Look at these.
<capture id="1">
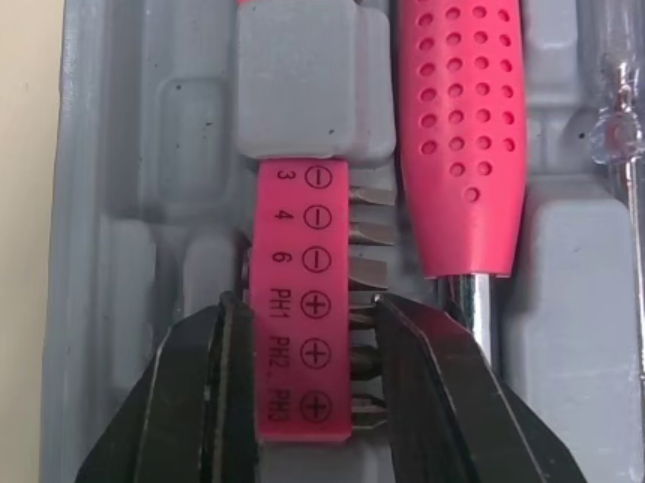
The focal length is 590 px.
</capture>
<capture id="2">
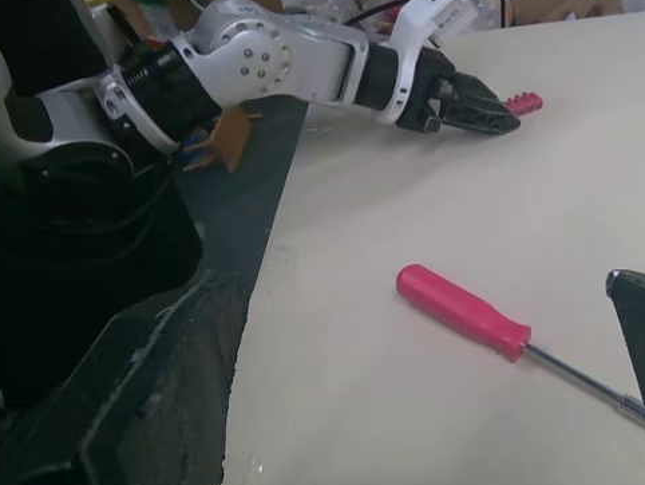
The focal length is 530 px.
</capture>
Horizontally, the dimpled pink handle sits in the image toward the right.
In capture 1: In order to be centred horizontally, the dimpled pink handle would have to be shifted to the left.
